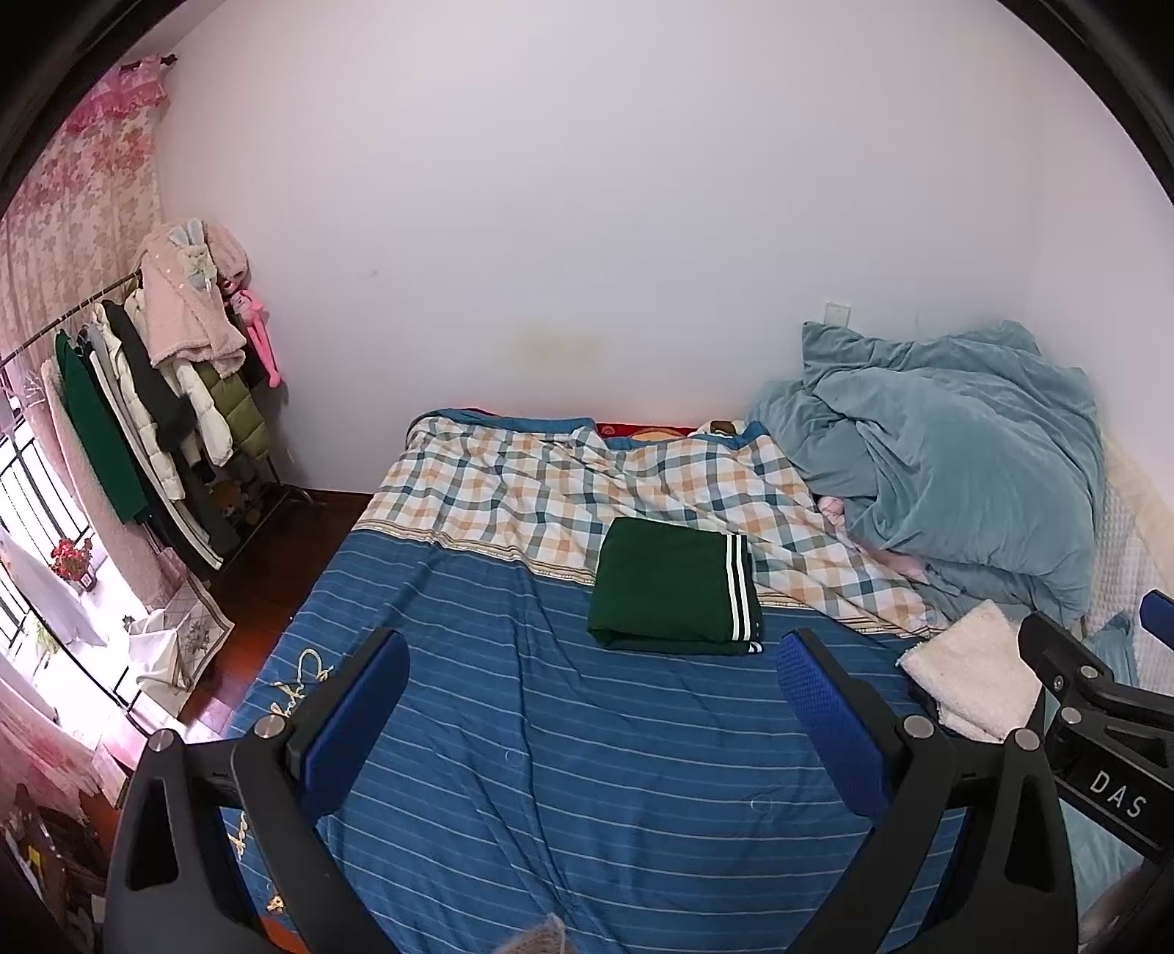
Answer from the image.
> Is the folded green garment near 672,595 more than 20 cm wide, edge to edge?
Yes.
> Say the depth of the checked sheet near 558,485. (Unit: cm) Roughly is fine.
113 cm.
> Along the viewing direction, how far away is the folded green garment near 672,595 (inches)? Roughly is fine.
30 in.
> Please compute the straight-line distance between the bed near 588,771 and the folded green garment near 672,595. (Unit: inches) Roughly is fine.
13 in.
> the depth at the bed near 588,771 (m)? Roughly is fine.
0.59 m.
